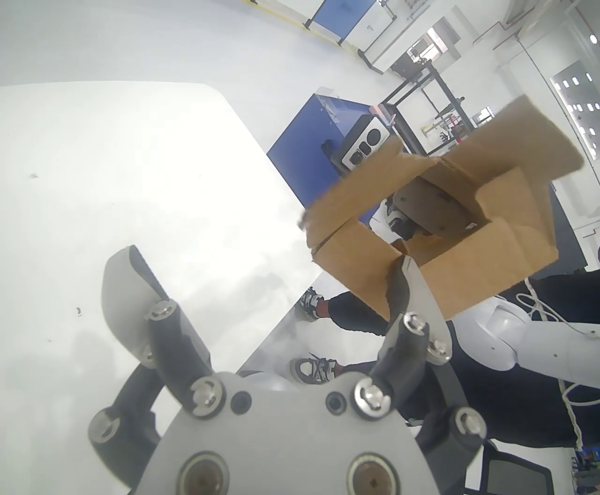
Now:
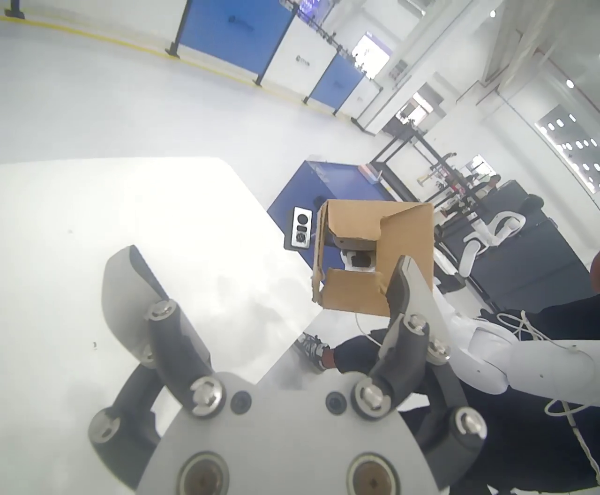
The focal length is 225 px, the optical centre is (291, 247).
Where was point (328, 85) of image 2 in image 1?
[334, 7]
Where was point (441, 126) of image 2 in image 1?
[453, 69]
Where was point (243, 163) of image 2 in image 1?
[235, 97]
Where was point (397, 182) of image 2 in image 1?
[407, 129]
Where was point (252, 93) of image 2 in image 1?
[247, 10]
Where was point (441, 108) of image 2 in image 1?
[456, 49]
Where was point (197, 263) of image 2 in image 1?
[189, 215]
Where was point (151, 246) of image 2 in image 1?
[133, 194]
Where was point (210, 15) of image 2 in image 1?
out of view
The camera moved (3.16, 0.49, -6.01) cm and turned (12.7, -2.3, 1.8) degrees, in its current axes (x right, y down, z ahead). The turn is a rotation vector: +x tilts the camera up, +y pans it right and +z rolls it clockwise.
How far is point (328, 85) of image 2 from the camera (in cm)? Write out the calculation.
Same point in image 1: (334, 7)
Lens distortion: too large to triangulate
Estimated depth ~ 440.4 cm
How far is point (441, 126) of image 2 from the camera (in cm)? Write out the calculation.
Same point in image 1: (453, 69)
Lens distortion: too large to triangulate
Estimated depth ~ 567.6 cm
